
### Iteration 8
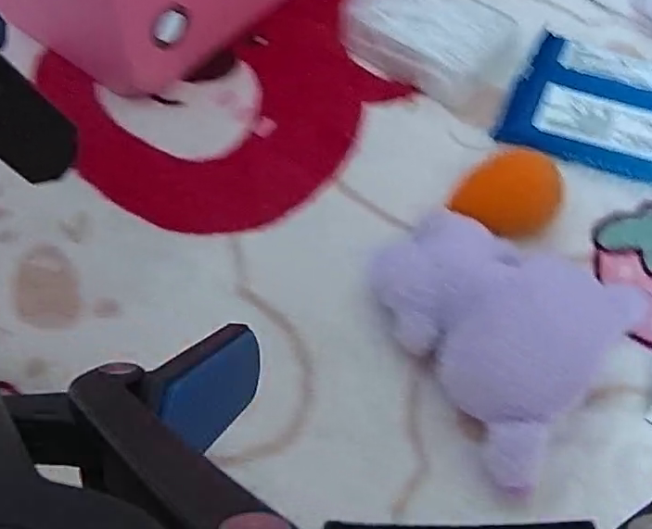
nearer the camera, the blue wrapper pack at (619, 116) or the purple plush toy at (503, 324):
The purple plush toy
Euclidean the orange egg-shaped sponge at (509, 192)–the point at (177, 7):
19.1 centimeters

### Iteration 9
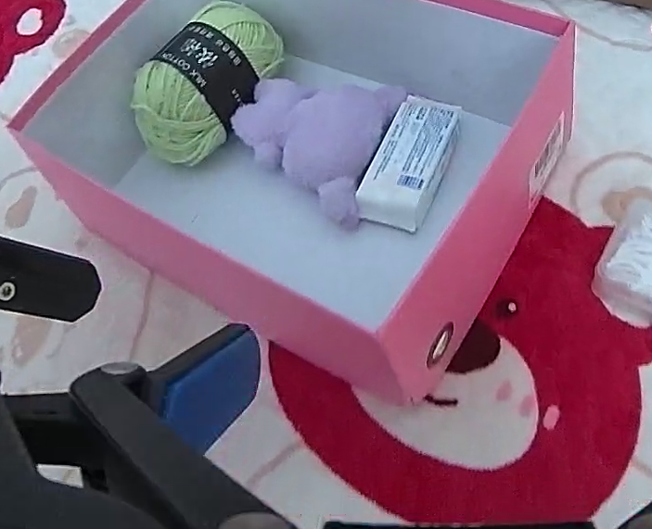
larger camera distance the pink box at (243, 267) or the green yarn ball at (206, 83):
The green yarn ball
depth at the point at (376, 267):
40.2 centimeters

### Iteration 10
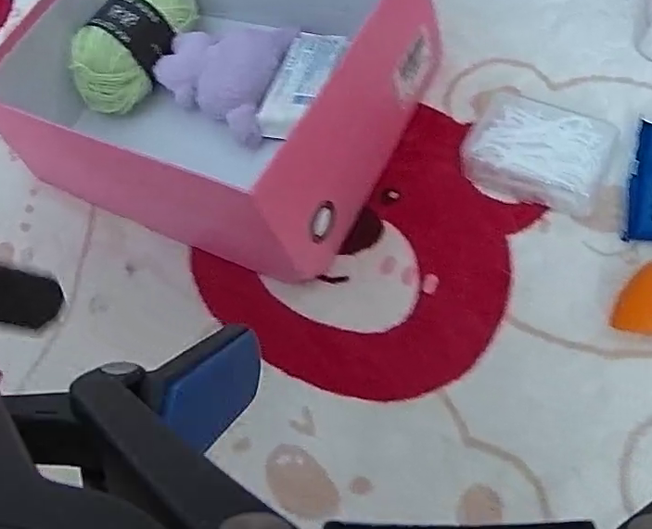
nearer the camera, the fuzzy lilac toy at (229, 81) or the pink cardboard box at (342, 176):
The pink cardboard box
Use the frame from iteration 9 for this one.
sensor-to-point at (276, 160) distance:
43.7 centimeters
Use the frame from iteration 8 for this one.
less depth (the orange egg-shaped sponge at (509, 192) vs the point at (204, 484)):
The point at (204, 484)
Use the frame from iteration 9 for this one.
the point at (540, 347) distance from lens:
35.8 centimeters
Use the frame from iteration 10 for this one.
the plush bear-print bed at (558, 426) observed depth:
33.9 centimeters
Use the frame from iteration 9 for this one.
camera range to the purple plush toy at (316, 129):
42.8 centimeters
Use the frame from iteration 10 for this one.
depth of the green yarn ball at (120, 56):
48.8 centimeters
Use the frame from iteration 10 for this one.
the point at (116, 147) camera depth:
36.8 centimeters
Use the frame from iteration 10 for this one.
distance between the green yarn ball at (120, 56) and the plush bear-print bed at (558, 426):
39.3 centimeters
